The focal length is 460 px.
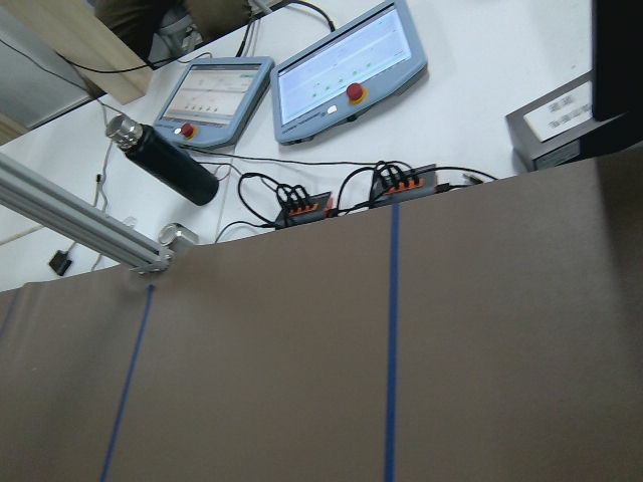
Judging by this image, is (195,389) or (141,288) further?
(141,288)

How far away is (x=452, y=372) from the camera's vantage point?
0.453 metres

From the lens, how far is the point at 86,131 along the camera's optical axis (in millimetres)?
1379

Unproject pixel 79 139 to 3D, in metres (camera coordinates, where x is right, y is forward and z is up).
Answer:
(-0.721, 1.379, 0.299)

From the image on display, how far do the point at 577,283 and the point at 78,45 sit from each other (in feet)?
3.814

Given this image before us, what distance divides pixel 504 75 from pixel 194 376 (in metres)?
0.620

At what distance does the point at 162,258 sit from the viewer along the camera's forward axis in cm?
71.2

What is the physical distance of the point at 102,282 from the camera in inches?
31.85

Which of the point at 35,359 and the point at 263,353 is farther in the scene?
the point at 35,359

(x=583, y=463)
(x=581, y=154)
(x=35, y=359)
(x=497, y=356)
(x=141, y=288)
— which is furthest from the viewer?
(x=35, y=359)

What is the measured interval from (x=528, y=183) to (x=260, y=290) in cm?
35.3

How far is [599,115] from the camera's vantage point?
451 mm

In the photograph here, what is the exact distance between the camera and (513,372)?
0.426 meters

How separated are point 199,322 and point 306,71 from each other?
1.743 feet

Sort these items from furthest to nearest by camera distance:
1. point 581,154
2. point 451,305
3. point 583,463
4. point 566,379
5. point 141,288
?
point 141,288 → point 581,154 → point 451,305 → point 566,379 → point 583,463

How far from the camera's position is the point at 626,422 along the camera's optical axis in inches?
14.55

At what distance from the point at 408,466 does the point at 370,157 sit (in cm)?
47.0

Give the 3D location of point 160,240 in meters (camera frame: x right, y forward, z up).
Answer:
(-0.261, 0.749, -0.002)

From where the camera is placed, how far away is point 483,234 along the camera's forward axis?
0.499 m

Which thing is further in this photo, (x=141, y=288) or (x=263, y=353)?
(x=141, y=288)

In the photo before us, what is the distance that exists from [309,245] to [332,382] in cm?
18.2

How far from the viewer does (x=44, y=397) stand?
0.749m

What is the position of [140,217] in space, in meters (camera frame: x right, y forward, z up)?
(-0.404, 1.031, 0.049)
